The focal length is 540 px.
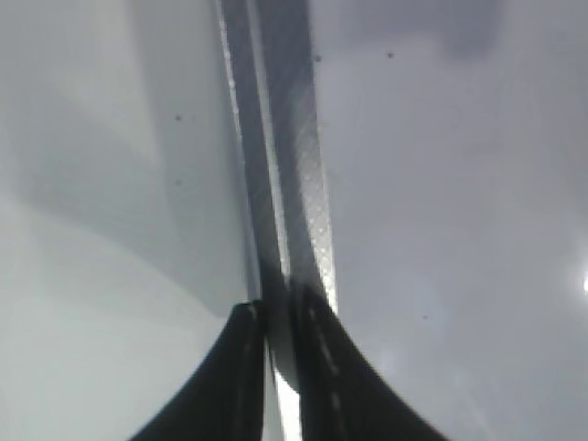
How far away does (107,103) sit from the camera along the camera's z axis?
112 millimetres

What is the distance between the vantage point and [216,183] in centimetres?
12.1

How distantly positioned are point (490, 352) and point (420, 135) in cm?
6.7

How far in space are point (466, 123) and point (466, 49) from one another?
16 millimetres

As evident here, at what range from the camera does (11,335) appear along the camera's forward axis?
13.0cm

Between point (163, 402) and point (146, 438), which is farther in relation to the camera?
point (163, 402)

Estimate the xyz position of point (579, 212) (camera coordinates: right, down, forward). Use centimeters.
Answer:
(7.0, -0.2, 13.7)

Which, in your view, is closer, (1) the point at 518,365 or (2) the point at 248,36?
(2) the point at 248,36

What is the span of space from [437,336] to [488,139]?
5.4 centimetres

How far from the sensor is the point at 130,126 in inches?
4.48

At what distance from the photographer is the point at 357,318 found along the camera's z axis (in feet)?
0.46

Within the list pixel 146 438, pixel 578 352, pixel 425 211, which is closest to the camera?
pixel 146 438

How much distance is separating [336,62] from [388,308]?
0.208 ft

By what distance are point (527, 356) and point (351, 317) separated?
53 millimetres

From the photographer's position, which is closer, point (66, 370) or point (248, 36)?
point (248, 36)

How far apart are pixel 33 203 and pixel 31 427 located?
6.3 centimetres

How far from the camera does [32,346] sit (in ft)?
0.43

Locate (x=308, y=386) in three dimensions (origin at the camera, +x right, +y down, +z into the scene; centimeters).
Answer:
(0.2, 2.9, 9.8)

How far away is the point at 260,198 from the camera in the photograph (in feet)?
0.40

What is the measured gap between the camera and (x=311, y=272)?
0.422ft

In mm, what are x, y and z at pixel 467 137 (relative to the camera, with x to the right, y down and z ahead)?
(39, -19, 123)

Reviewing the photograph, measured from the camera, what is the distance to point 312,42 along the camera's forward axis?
10.9 centimetres

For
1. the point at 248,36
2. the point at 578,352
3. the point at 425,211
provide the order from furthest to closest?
1. the point at 578,352
2. the point at 425,211
3. the point at 248,36
